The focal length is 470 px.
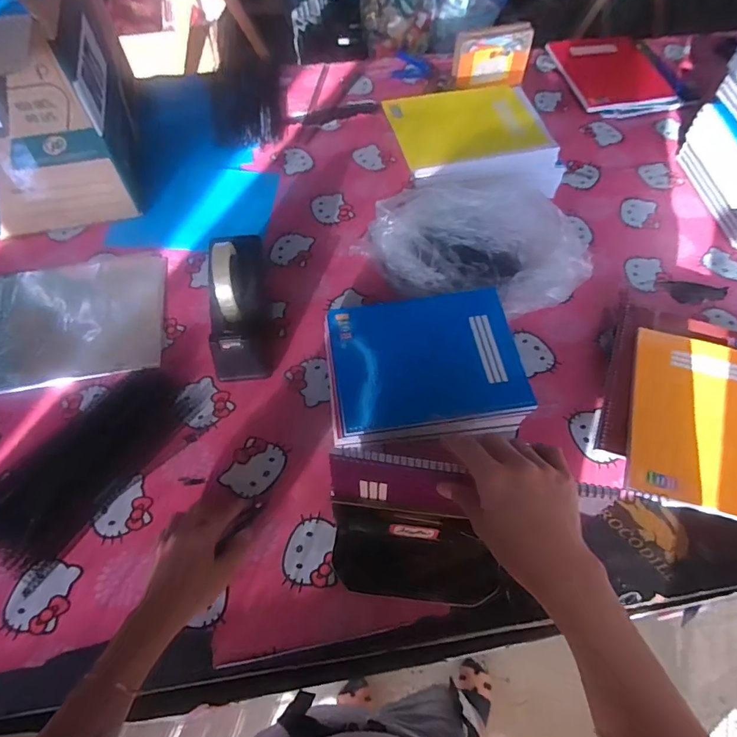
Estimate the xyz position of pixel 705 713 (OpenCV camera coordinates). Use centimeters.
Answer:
(95.1, 97.5, 119.5)

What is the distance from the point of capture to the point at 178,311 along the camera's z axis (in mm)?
768

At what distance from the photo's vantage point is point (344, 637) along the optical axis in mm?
504

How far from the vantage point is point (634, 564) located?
53.3cm

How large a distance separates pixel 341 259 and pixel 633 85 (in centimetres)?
84.0

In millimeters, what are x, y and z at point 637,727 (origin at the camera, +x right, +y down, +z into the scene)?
(190, 254, 300)

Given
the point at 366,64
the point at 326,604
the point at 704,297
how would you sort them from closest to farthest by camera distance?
the point at 326,604 < the point at 704,297 < the point at 366,64

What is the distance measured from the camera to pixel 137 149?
0.96 meters

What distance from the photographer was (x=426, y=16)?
2.16 meters

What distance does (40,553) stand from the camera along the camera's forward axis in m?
0.55

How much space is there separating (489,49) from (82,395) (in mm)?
1034

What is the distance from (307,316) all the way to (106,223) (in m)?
0.43

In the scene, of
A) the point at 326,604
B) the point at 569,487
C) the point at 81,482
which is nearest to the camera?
the point at 569,487

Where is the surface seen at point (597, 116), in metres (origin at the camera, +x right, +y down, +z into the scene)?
(0.500, -0.540, 1.063)

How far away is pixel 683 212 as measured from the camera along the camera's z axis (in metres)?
0.89

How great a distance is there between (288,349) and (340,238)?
0.25m

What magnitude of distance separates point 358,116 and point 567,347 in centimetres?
69.4

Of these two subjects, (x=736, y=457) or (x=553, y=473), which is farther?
(x=736, y=457)

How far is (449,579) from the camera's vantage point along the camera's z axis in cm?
52.5

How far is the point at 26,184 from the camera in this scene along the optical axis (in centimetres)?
81.9

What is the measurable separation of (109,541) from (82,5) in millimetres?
857

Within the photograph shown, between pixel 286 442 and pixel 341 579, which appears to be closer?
pixel 341 579

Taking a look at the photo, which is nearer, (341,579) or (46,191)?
(341,579)
